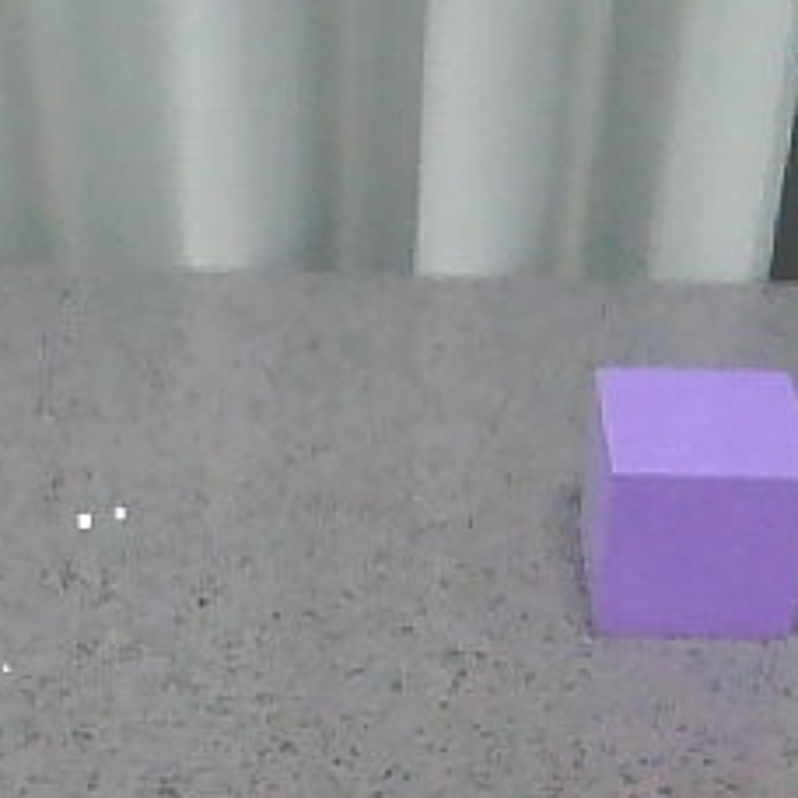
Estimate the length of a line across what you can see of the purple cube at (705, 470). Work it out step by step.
True size ≈ 8.1 cm
Edge pixels: (705, 369), (705, 635)
Apparent size = 635 − 369 = 266 px
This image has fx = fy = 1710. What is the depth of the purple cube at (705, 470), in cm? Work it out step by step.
Distance = focal length × true size / apparent size = 1710 × 8.1 / 266 = 52.1 cm
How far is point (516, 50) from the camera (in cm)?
65.4
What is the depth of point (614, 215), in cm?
71.4
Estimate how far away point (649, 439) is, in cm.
49.4
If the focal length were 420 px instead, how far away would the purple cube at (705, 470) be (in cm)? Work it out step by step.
Distance = focal length × true size / apparent size = 420 × 8.1 / 266 = 12.8 cm
